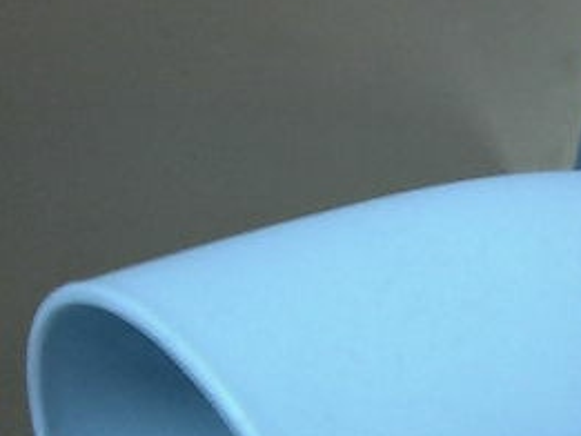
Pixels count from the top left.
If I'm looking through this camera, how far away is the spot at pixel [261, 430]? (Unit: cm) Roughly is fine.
Along the camera's viewing axis, the spot at pixel [261, 430] is 11 centimetres out.
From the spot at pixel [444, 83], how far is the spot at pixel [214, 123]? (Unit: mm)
Measured in 3D, the distance from the spot at pixel [444, 83] to the spot at pixel [214, 123] is 46 millimetres.
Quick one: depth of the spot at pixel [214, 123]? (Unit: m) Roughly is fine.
The camera is separated from the spot at pixel [214, 123] by 0.19 metres.
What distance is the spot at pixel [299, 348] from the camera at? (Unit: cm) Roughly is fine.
The camera is separated from the spot at pixel [299, 348] by 12 centimetres.
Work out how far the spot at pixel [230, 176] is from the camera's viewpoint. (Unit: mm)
From the lens, the spot at pixel [230, 176] is about 193 millimetres away.
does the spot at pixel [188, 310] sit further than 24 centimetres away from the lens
nope
